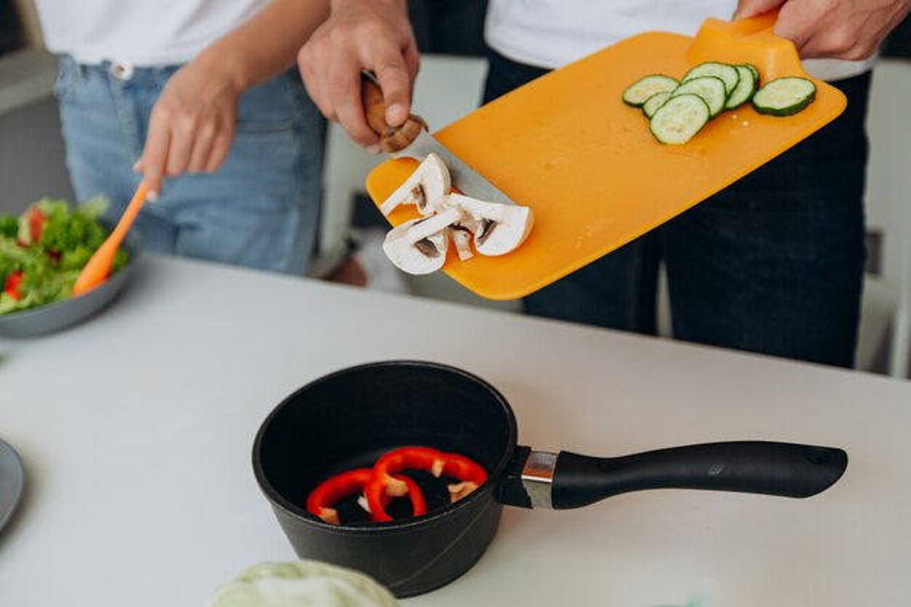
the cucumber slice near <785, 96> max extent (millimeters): 43
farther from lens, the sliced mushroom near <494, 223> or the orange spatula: orange spatula
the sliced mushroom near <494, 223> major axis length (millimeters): 53
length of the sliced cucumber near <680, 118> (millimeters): 42
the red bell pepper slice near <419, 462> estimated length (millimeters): 75
